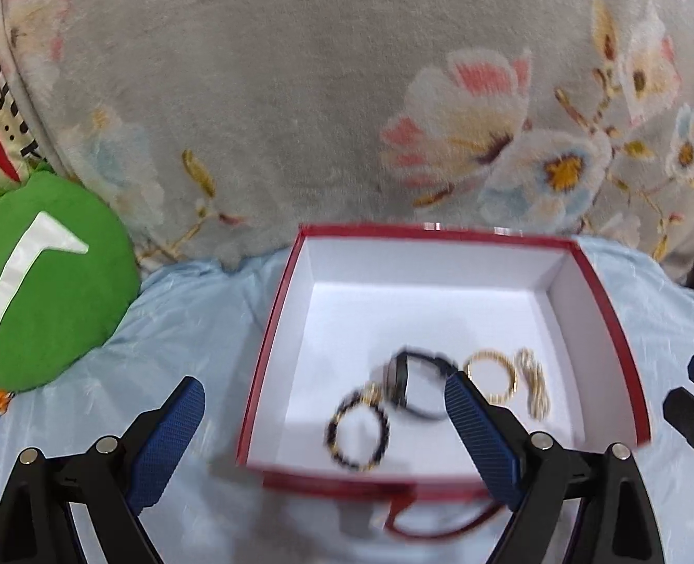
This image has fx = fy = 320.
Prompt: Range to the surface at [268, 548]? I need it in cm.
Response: Approximately 18.3 centimeters.

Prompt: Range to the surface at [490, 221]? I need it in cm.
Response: Approximately 42.9 centimeters.

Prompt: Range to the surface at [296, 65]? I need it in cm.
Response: Approximately 25.6 centimeters.

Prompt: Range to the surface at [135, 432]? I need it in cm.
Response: Approximately 6.7 centimeters.

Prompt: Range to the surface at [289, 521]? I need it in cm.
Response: Approximately 20.5 centimeters.

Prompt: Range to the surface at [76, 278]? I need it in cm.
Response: Approximately 32.1 centimeters.

